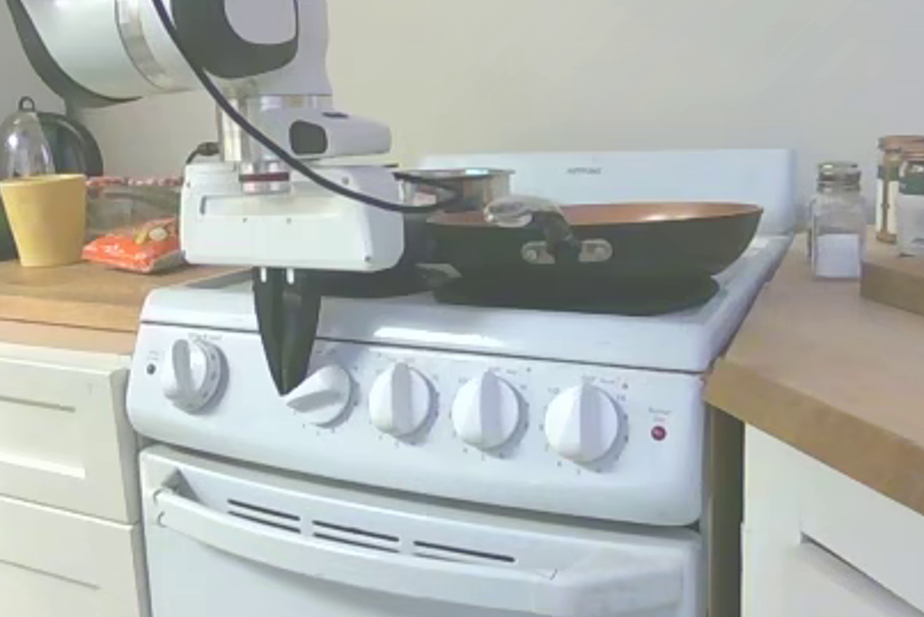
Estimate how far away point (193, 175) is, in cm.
71.0
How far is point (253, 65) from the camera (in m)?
0.582
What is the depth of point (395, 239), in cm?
63.5
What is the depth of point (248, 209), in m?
0.683
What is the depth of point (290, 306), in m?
0.674
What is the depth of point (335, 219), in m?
0.632
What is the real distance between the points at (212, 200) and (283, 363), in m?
0.138
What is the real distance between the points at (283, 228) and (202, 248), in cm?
8.8
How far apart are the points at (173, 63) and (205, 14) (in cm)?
3.9
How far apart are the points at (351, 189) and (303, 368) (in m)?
0.158
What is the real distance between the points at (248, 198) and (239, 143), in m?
0.055
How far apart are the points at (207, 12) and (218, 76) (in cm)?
4.3
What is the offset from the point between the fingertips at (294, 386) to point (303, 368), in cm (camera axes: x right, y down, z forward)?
0.8, -1.5, -0.6
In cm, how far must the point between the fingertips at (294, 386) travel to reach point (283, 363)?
2.4
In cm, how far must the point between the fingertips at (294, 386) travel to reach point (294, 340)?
4.3
